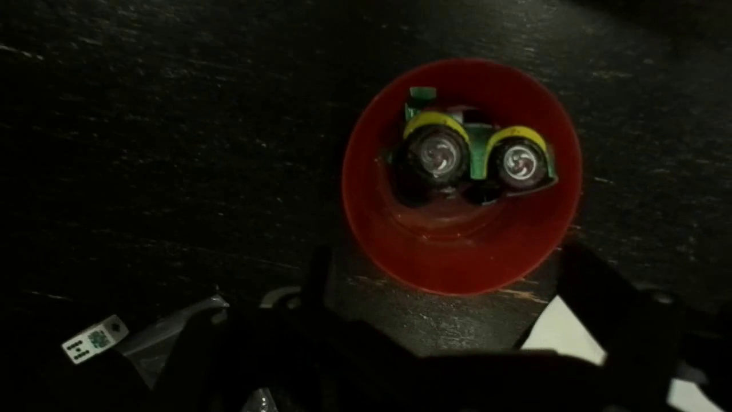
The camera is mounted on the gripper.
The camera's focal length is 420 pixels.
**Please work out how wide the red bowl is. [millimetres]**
120

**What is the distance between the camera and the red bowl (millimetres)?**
249

